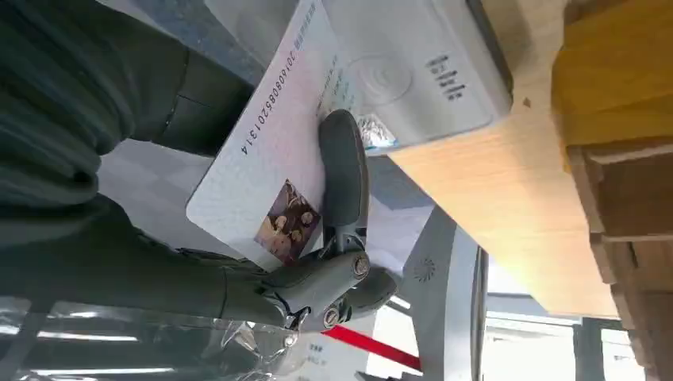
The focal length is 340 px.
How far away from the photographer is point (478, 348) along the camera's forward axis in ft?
4.772

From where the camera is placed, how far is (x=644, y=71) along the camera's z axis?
99mm

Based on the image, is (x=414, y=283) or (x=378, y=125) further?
(x=414, y=283)

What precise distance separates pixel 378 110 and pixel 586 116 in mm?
82

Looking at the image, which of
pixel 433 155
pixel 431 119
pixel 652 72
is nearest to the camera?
pixel 652 72

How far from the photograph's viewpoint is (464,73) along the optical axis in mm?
131

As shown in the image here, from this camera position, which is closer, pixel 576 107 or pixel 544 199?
pixel 576 107

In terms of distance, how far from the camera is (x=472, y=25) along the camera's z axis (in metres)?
0.120

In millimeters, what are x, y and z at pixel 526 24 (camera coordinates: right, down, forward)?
(78, -69, 139)

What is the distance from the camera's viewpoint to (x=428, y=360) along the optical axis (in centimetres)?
111.4

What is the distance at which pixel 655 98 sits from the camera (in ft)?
0.305

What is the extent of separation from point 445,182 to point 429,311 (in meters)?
1.050

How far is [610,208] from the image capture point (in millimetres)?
116

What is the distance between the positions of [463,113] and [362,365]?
3188mm

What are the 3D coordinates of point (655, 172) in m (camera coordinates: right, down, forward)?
(0.108, -0.007, 0.115)

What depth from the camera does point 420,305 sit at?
4.022 feet

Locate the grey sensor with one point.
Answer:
(412, 67)

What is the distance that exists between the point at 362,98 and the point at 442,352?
3.766ft
